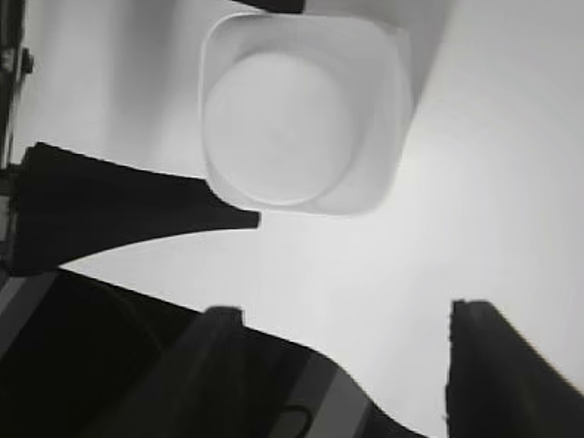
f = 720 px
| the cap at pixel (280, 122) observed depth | 17.7 cm |
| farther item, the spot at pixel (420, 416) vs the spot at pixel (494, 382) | the spot at pixel (420, 416) |
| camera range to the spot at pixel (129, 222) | 20.8 cm |
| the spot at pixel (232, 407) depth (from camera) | 11.2 cm |
